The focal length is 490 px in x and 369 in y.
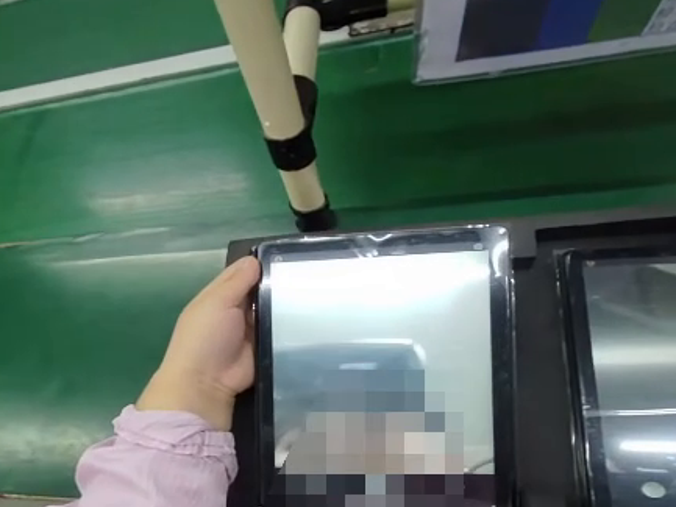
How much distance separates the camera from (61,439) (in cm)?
35.6

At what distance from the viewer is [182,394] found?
280mm

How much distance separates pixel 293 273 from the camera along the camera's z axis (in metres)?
0.331

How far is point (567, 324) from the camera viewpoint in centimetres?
35.0

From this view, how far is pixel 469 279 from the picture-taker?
32.2 cm

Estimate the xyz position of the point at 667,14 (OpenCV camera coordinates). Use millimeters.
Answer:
(145, -136, 294)

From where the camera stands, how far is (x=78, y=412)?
375 millimetres

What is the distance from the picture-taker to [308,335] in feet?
1.037

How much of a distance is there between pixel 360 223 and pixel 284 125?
0.478 feet

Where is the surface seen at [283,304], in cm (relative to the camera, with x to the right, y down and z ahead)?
(-3.7, 4.4, 32.5)

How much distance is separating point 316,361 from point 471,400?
101 mm

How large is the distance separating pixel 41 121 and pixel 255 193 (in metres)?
0.324

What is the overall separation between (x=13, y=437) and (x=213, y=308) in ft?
0.901

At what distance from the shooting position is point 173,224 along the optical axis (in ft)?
1.660

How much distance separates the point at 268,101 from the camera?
0.335 metres

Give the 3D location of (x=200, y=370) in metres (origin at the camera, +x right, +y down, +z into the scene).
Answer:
(-0.087, 0.096, 0.289)
